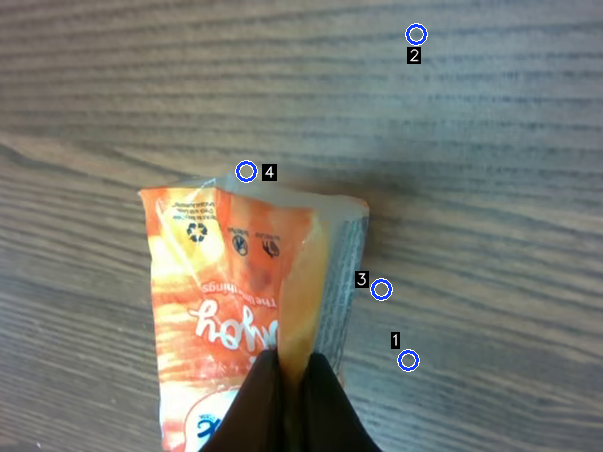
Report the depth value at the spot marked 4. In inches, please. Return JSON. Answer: {"value_in": 6.8}
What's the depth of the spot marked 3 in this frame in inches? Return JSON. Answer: {"value_in": 6.5}
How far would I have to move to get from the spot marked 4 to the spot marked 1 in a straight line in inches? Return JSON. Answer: {"value_in": 4.0}
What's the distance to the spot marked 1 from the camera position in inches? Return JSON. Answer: {"value_in": 6.5}
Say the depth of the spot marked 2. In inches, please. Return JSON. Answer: {"value_in": 6.0}
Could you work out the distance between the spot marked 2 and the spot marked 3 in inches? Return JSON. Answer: {"value_in": 3.9}
